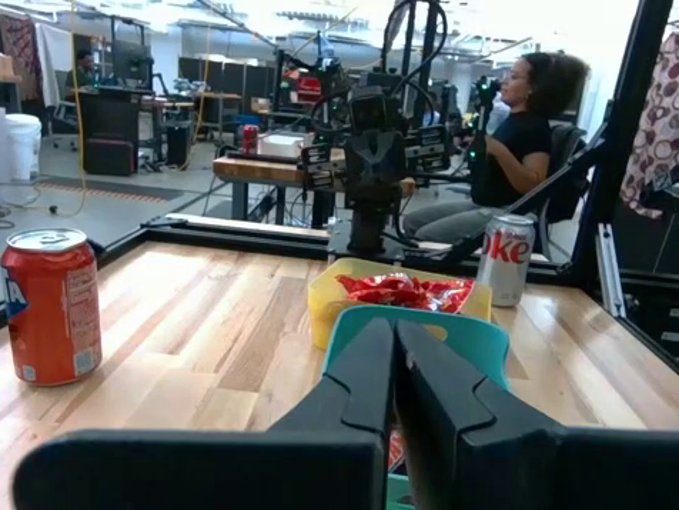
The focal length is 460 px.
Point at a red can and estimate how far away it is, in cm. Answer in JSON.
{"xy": [47, 262], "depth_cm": 35.7}
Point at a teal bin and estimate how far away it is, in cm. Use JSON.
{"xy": [472, 336], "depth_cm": 40.9}
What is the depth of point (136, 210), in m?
4.019
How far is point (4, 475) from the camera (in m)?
0.298
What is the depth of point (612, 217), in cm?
72.2
